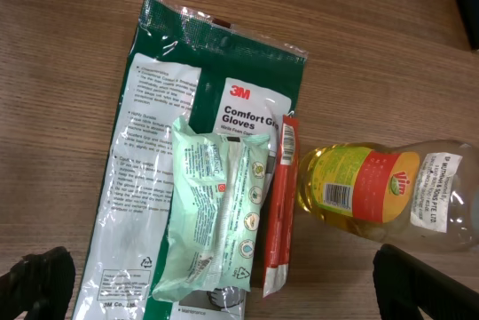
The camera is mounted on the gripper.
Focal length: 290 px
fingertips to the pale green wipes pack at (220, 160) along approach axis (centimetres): 10
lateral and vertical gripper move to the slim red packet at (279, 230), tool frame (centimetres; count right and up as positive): [4, -8]
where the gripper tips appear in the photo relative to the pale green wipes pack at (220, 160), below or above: below
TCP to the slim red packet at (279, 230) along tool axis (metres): 0.11
